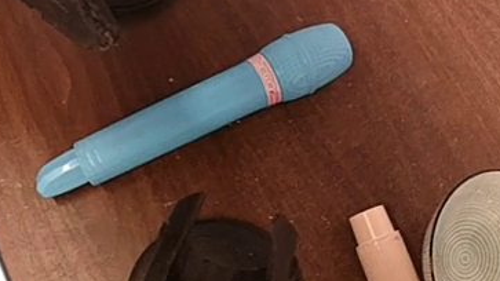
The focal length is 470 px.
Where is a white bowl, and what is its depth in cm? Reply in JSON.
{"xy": [495, 244], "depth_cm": 29.0}
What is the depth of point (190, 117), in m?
0.301
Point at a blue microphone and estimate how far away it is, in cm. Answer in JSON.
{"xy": [311, 57], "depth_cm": 31.4}
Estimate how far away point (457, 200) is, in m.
0.274
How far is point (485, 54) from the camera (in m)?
0.383
